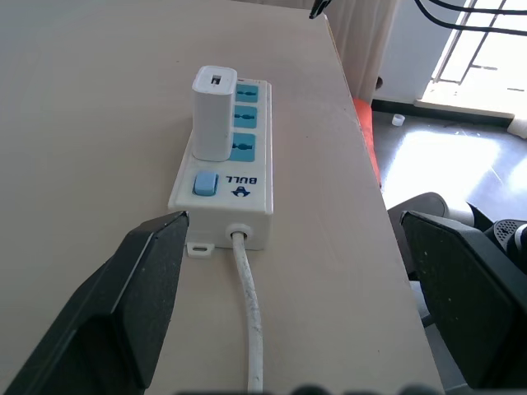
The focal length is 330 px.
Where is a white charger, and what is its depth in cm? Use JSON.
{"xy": [212, 112], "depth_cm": 18.1}
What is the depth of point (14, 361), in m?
0.14
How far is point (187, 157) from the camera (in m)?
0.21
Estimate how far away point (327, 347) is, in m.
0.16
